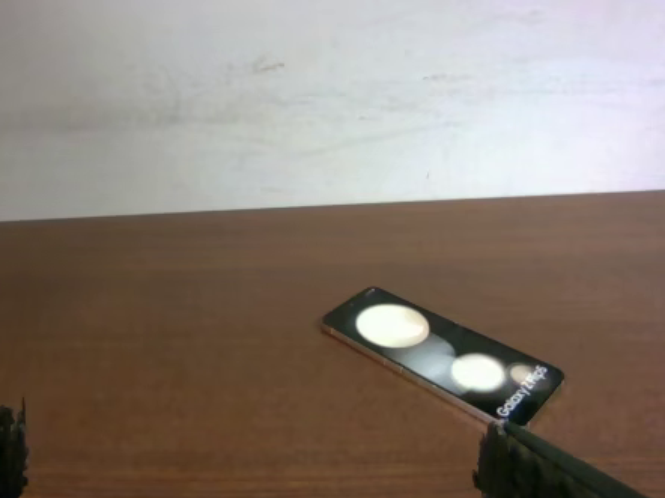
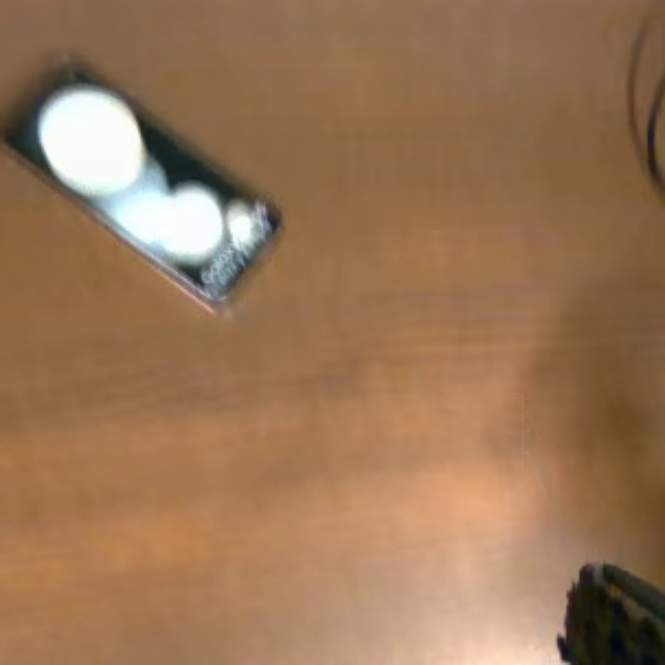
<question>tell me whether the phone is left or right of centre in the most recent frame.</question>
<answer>Left.</answer>
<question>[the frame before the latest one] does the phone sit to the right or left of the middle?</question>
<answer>Right.</answer>
